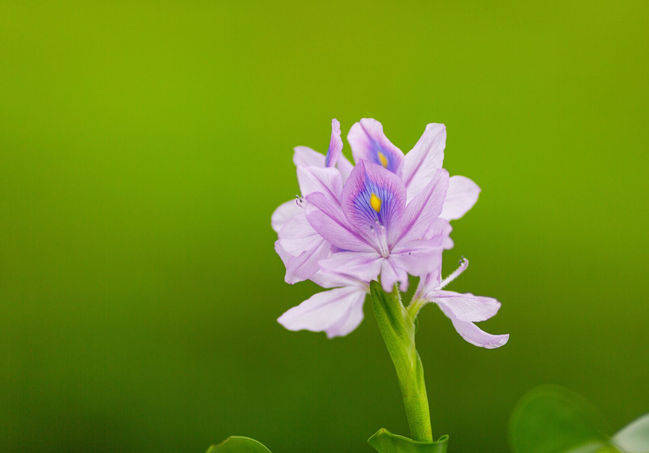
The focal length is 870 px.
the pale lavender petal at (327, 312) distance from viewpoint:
0.301 m
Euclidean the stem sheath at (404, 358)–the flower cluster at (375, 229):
0.048 m
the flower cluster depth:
0.303 m
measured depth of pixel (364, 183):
0.302 m
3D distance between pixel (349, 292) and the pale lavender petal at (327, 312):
0.014 m
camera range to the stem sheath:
0.280 m
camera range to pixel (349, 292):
0.310 m
